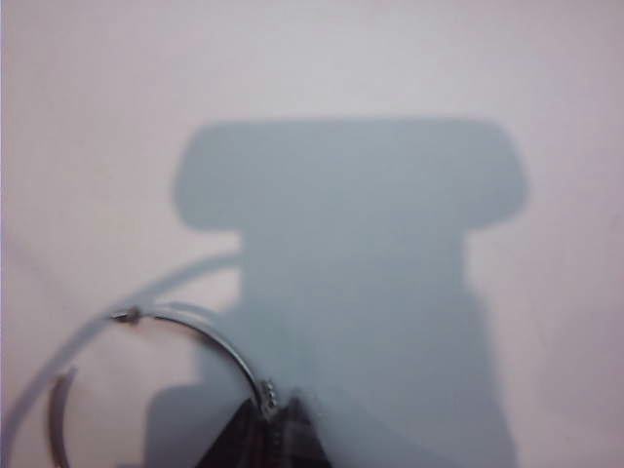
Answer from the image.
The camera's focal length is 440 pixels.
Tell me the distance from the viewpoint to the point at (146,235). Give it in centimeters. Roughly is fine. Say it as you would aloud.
Eleven centimetres.
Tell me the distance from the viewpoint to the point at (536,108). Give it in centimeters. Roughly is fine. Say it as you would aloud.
Ten centimetres.
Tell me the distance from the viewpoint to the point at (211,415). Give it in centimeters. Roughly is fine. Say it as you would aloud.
Ten centimetres.
